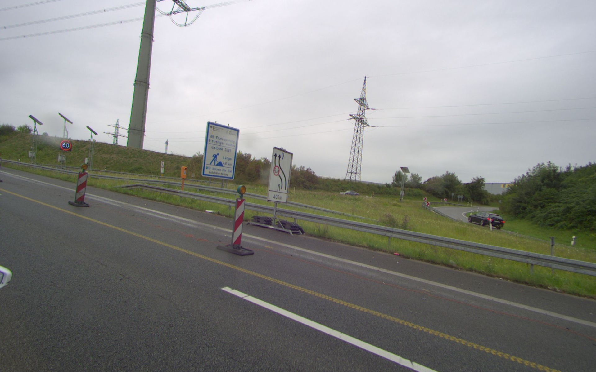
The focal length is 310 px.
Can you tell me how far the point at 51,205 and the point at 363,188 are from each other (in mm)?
69864

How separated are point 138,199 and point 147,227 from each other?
31.5 ft

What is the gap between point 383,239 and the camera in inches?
465

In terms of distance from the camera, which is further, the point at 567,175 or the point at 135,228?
the point at 567,175

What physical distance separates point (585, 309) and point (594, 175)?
40.0 m

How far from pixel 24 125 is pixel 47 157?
27.5m

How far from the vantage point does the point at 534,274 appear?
8061 mm

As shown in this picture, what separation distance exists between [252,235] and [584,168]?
170ft

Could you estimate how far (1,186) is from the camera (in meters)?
14.1

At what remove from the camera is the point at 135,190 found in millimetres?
19563

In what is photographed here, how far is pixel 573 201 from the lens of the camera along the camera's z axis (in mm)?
31945

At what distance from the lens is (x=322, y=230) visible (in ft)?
38.4

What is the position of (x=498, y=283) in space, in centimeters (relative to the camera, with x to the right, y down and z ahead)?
(483, 209, 744)

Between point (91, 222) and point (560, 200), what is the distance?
43310mm

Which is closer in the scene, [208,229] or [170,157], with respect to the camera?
[208,229]

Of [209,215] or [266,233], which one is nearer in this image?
[266,233]

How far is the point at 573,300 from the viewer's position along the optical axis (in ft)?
22.1

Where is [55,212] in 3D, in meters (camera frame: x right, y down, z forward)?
(-7.16, 0.50, 8.99)

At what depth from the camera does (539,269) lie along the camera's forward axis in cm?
949

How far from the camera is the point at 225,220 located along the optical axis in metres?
12.7

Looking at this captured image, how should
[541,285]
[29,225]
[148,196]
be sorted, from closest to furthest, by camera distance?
1. [29,225]
2. [541,285]
3. [148,196]

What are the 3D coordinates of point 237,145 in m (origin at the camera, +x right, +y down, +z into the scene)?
(-5.28, -3.98, 25.92)

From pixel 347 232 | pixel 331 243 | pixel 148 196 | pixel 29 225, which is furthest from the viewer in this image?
pixel 148 196
